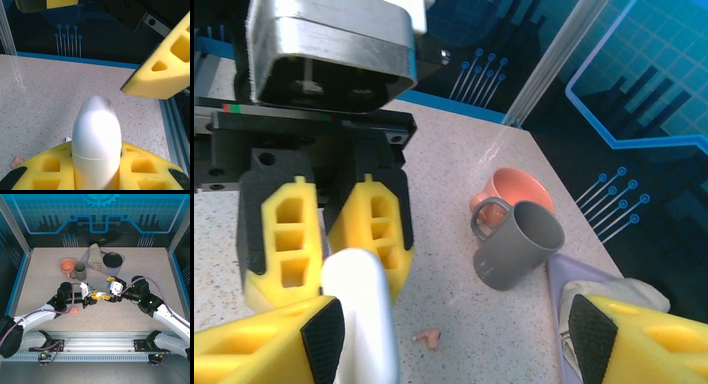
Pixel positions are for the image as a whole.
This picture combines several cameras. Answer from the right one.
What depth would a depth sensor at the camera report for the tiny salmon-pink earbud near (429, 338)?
13.8 inches
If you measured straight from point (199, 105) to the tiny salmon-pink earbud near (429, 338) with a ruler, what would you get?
12.3 inches
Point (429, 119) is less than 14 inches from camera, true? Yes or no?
No
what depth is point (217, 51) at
22.0 inches
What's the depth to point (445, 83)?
30.8 inches
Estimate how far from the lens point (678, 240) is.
21.2 inches
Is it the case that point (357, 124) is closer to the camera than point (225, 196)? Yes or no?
Yes
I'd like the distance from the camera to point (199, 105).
4.6 inches
